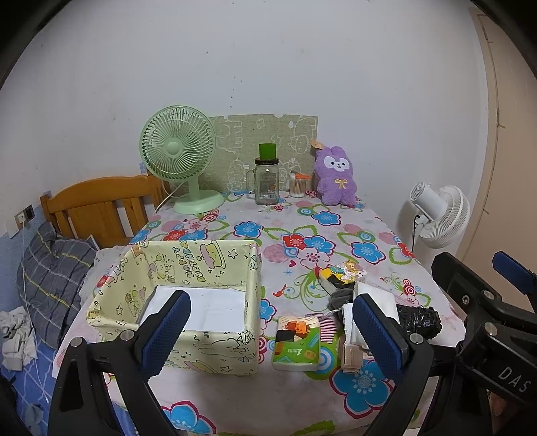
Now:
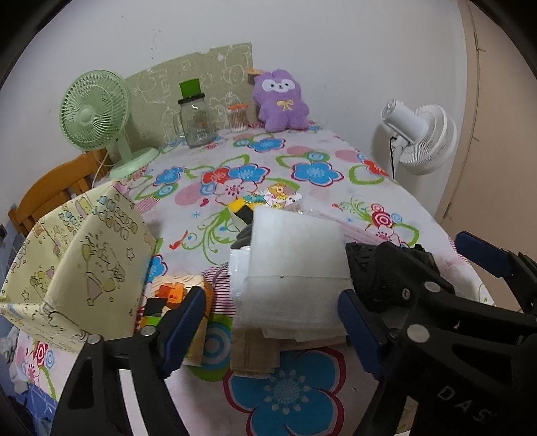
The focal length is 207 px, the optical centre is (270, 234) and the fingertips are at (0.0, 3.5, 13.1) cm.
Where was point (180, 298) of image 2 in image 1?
[305, 331]
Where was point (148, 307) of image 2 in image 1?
[280, 336]
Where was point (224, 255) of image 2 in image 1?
[318, 306]
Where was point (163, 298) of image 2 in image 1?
[292, 330]
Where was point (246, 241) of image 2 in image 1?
[344, 299]
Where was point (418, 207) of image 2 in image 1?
[432, 282]
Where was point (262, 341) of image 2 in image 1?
[359, 352]
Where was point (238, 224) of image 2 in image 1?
[326, 285]
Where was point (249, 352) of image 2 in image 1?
[353, 358]
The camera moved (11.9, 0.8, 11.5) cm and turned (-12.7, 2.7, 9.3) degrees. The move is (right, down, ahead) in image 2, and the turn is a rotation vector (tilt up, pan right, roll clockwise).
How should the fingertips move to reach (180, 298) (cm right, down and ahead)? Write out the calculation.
Same point in image 1: (305, 331)
Lens distortion: too large to triangulate
Depth ≈ 14.8 cm
Right of the camera ≈ -7.2 cm
Down from the camera ≈ 5.1 cm
From the fingertips = (right, down, depth) − fingertips = (-7.2, 5.1, 14.8) − (0.0, 3.5, 13.1) = (-7.2, 1.6, 1.7) cm
If I closed now, would that point be between the fingertips? no
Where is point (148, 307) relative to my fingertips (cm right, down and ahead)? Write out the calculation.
Same point in image 1: (280, 336)
Lens distortion: too large to triangulate
Depth ≈ 14.2 cm
Right of the camera ≈ -10.2 cm
Down from the camera ≈ 6.1 cm
From the fingertips = (right, down, depth) − fingertips = (-10.2, 6.1, 14.2) − (0.0, 3.5, 13.1) = (-10.2, 2.6, 1.1) cm
If I closed now, would that point be between the fingertips? no
